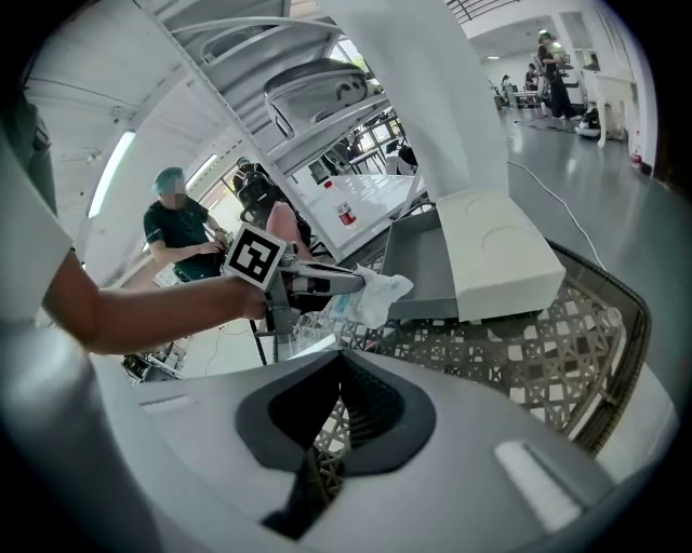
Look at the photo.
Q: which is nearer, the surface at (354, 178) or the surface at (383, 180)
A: The surface at (383, 180).
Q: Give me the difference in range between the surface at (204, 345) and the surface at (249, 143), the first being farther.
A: About 192 centimetres.
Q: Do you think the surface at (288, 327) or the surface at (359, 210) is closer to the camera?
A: The surface at (288, 327).
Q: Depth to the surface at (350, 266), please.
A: About 48 centimetres.
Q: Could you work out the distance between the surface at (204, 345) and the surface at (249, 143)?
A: About 340 centimetres.
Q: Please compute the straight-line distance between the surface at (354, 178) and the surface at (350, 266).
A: About 122 centimetres.
